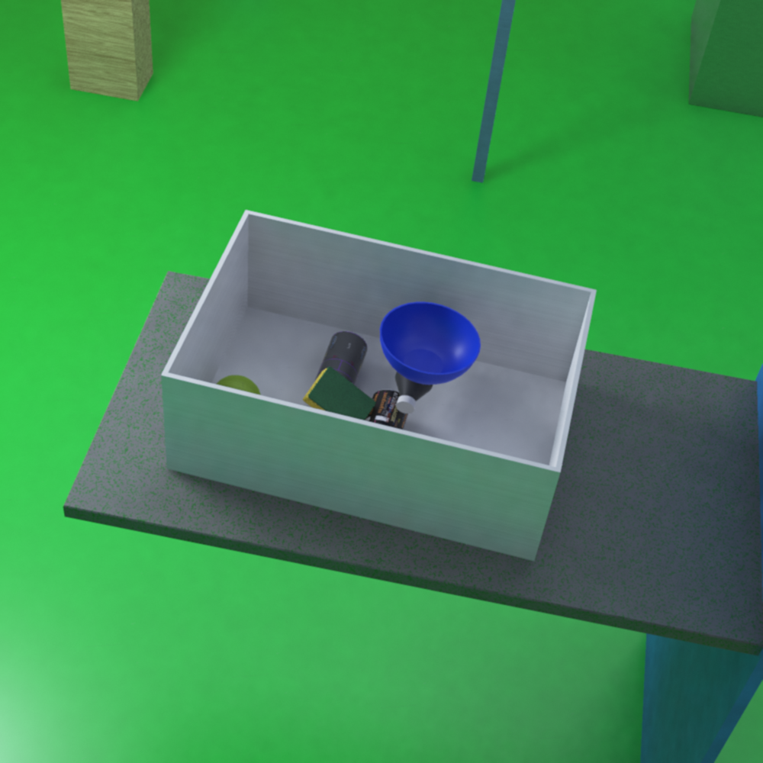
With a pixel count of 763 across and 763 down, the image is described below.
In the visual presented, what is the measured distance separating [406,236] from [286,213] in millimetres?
363

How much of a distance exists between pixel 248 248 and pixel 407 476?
1.786ft

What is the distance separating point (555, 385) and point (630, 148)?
213.9cm

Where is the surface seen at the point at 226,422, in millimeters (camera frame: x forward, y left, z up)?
(1949, 233, -62)

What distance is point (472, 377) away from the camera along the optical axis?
7.407 feet

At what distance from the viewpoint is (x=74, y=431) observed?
10.502 feet

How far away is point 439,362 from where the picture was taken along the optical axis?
2111mm

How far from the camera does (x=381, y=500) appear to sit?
1991 mm

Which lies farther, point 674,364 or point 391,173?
point 391,173

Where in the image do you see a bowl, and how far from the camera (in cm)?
[429, 342], 213.3 cm

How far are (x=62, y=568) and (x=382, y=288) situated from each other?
117.0 centimetres

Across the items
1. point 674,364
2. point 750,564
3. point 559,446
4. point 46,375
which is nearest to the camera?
point 559,446

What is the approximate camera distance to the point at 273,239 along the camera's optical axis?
219.9 cm

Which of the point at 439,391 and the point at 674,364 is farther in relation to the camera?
the point at 674,364

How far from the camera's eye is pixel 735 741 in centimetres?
277.3

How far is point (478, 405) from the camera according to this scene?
7.263 feet

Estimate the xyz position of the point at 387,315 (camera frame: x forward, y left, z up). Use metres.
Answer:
(2.079, -0.009, 0.106)

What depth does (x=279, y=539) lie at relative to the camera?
6.542ft
